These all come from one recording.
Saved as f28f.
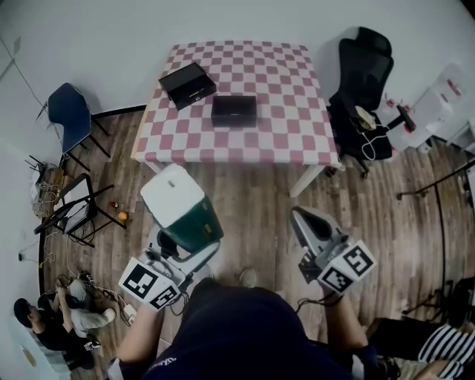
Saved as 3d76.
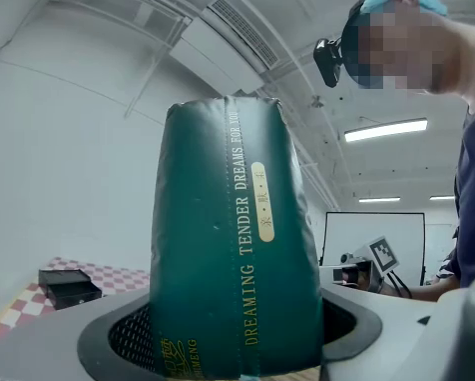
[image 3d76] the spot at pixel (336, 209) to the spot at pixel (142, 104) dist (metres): 5.65
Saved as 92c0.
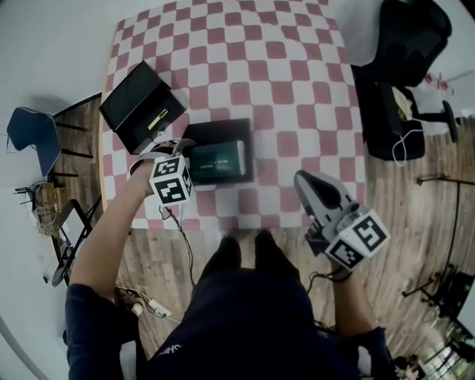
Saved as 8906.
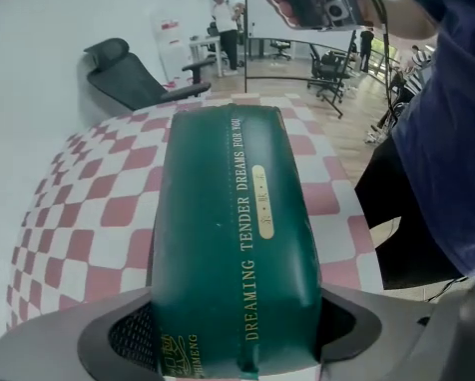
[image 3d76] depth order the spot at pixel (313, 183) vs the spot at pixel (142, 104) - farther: spot at pixel (313, 183)
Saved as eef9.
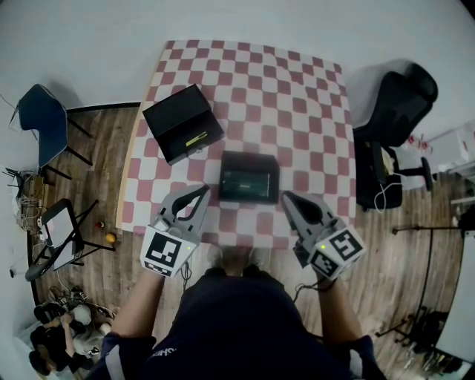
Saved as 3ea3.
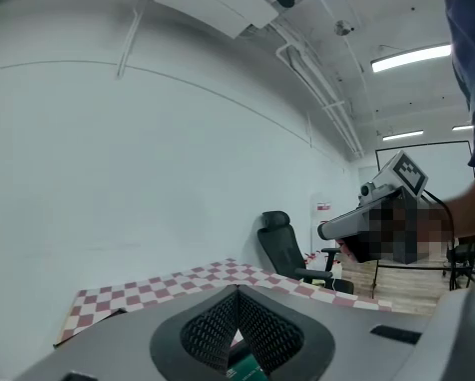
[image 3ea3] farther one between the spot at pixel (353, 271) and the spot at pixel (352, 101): spot at pixel (352, 101)
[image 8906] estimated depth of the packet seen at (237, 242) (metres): 0.08
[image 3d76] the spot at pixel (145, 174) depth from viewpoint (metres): 1.25
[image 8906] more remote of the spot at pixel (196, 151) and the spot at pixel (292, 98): spot at pixel (292, 98)
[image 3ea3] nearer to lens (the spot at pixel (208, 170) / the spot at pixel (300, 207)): spot at pixel (208, 170)
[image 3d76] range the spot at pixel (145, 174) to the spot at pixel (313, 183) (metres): 3.31
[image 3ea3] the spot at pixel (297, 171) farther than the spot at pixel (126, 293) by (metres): 1.44
